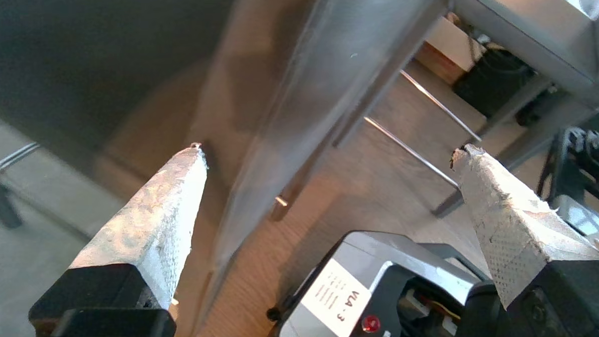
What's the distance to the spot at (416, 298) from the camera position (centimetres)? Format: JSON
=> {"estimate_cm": 64.8}
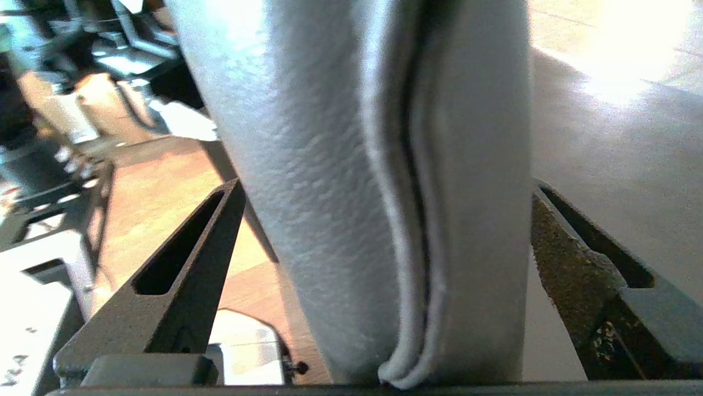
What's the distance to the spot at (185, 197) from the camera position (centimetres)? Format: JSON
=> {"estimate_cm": 127.1}
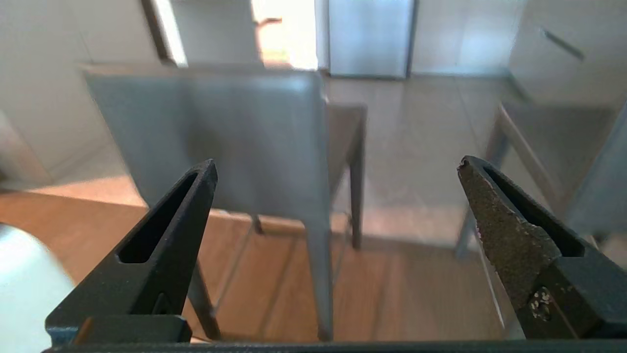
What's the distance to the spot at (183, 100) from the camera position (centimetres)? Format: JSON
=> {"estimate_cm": 42.7}
